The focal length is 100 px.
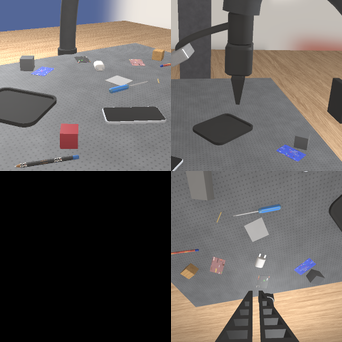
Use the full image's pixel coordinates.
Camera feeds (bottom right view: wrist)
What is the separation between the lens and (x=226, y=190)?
0.983 ft

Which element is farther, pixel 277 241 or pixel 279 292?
pixel 279 292

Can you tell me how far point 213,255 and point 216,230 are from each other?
0.110m

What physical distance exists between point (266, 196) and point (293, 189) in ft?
0.269

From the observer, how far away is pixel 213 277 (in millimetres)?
483

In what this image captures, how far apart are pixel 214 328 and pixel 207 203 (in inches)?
105.64

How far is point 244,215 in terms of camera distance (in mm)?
338

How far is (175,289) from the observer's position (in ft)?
4.937

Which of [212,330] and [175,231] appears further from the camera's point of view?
[212,330]

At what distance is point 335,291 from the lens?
1.621m

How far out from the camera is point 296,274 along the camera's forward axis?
19.10 inches

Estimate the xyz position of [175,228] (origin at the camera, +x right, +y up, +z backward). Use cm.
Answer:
(-28.6, 9.9, -35.5)

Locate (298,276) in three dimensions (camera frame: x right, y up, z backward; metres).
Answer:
(0.206, -0.096, -0.491)

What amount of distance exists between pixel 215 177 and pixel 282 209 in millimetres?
219

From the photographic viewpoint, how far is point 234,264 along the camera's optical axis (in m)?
0.443

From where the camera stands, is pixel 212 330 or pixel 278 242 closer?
pixel 278 242

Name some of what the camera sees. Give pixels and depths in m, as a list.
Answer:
- block [200,185]: 0.246 m
- plug [260,261]: 0.407 m
- tile [256,229]: 0.362 m
- screwdriver [264,209]: 0.316 m
- card [217,265]: 0.444 m

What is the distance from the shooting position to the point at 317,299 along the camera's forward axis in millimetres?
1717
